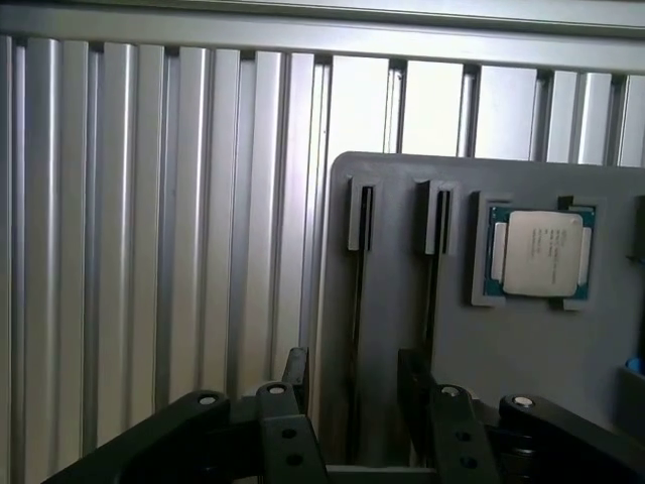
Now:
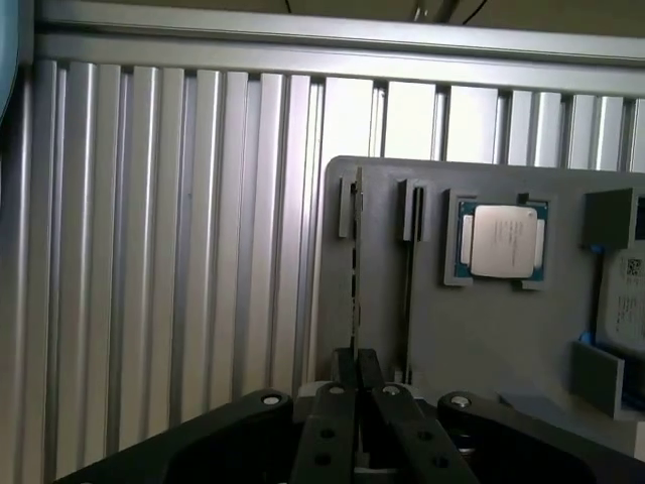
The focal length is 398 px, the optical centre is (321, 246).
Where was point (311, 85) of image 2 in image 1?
[316, 65]
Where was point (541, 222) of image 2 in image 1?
[587, 230]
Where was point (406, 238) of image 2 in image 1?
[429, 251]
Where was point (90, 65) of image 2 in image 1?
[51, 41]
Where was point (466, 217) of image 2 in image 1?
[498, 225]
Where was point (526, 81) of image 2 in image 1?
[572, 59]
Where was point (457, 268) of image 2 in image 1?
[486, 285]
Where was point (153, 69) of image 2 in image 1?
[127, 46]
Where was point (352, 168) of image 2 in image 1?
[363, 167]
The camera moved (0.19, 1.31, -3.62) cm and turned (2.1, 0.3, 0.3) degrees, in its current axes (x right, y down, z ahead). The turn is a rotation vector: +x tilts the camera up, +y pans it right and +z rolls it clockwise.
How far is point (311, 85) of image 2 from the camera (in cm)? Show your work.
Match in image 1: (316, 65)
Lens distortion: small
Without the rotation = (316, 65) rotated by (-2.1, -0.3, -0.3) degrees = (313, 82)
Disparity in y = 82 - 85 = -3 px, too small to triangulate
Depth by eye ≈ 25.2 cm
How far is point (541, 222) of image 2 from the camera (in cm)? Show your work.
Match in image 1: (587, 230)
Lens distortion: small
Without the rotation = (587, 230) rotated by (-2.1, -0.3, -0.3) degrees = (584, 243)
Disparity in x = 584 - 541 = 43 px
Pixels from centre = 584 - 321 = 263 px
Depth = (focal length × move right - pixels from centre × move ahead) / disparity = (398 × 0.19 - 263 × (-3.62)) / 43 = (75.62 - (-952.06)) / 43 = 1027.68 / 43 = 23.9 cm
